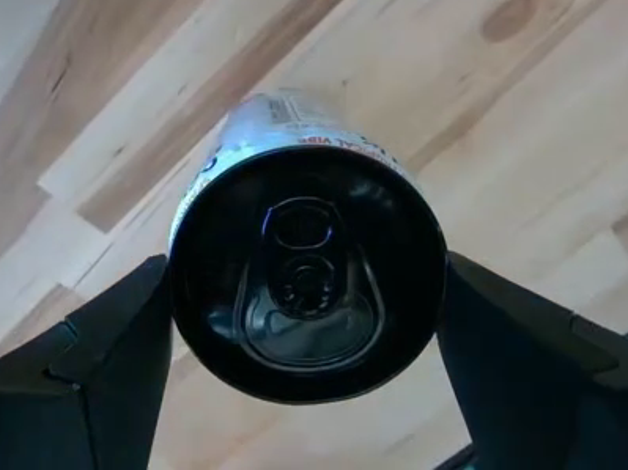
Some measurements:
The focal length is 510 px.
Operator: Where is the can at 307,266 vertically relative to where my hand is pointing, in the wrist camera image? Reply in plain English.
Robot: Moving 1.0 cm up aligns it.
Operator: Quick one: depth of the can at 307,266? Reply in plain English.
Robot: Looks like 9.5 cm.
